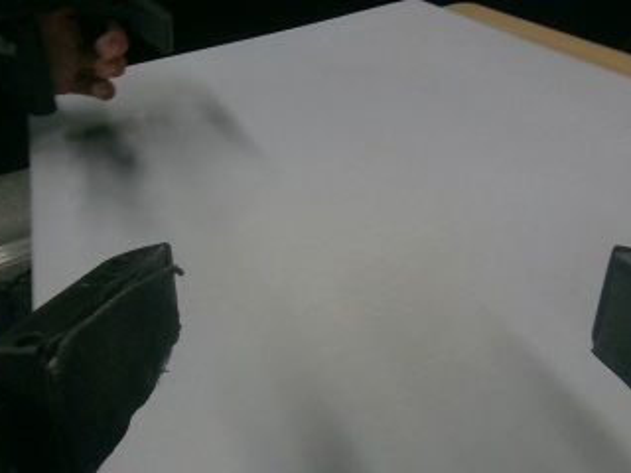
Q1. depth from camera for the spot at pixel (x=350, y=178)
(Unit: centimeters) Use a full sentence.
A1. Looking through the camera, the spot at pixel (x=350, y=178) is about 30.5 centimeters away.

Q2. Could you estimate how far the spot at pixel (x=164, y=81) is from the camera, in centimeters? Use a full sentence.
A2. The range from the camera to the spot at pixel (x=164, y=81) is 45.3 centimeters.

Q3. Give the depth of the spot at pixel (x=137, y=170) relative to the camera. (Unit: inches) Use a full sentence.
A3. Measured from the camera, the spot at pixel (x=137, y=170) is 13.3 inches away.

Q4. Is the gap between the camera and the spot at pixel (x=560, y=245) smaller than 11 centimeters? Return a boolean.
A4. False

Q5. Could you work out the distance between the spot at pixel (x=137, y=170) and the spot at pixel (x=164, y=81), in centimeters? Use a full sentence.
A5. The vector from the spot at pixel (x=137, y=170) to the spot at pixel (x=164, y=81) has a length of 16.1 centimeters.

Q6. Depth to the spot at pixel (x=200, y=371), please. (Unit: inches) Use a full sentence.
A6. Relative to the camera, the spot at pixel (x=200, y=371) sits at a depth of 8.2 inches.

